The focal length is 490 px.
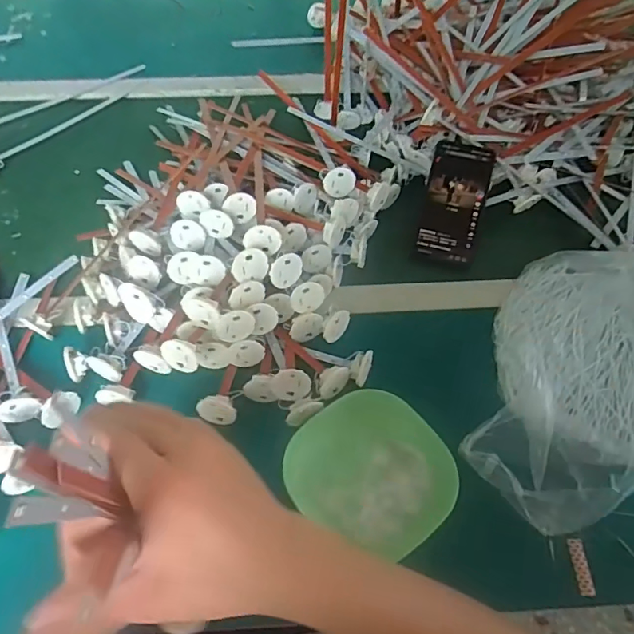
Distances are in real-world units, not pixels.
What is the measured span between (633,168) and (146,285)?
677 millimetres

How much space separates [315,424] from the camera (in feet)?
1.53

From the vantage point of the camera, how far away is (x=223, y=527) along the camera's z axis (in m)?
0.26

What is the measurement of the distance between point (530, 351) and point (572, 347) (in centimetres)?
5.1

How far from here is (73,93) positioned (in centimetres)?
83.8

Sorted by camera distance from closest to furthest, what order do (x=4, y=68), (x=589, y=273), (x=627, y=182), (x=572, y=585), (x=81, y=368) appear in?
(x=572, y=585) < (x=81, y=368) < (x=589, y=273) < (x=627, y=182) < (x=4, y=68)

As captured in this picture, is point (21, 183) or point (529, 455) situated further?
point (21, 183)

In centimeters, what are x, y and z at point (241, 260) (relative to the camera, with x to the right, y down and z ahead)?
(-7.7, -5.7, 50.0)

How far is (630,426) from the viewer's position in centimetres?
47.9

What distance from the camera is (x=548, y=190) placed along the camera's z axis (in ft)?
2.21

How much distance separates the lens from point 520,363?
51.4cm

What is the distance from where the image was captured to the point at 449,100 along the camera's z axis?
0.69 metres

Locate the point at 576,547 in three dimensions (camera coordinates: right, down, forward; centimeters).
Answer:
(23.5, 20.9, 44.6)

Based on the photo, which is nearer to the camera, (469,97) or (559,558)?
(559,558)

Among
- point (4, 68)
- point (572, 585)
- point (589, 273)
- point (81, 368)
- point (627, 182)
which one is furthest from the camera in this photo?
point (4, 68)

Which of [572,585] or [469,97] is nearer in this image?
[572,585]

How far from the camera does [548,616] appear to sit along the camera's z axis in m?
1.08

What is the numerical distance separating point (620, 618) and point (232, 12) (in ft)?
4.90

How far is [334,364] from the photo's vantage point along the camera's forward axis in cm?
52.4

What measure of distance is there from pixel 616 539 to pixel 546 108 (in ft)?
1.90

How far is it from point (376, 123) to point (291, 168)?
16.9 cm

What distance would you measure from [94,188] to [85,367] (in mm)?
320

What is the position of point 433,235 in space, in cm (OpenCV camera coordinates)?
(14.9, -10.4, 63.2)
